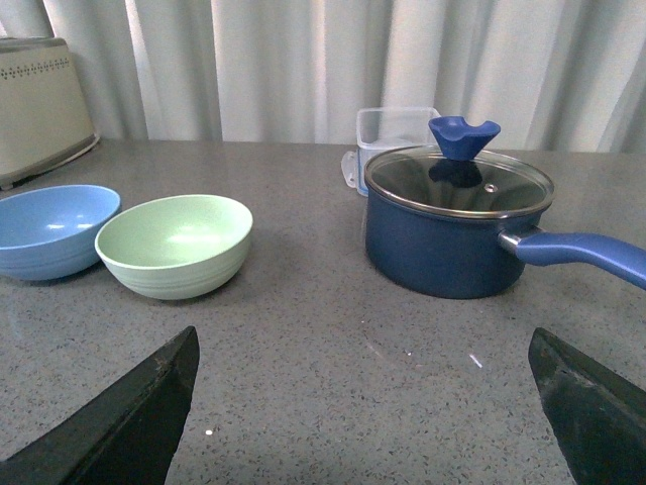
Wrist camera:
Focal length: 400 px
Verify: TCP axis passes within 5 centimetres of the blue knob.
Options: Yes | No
No
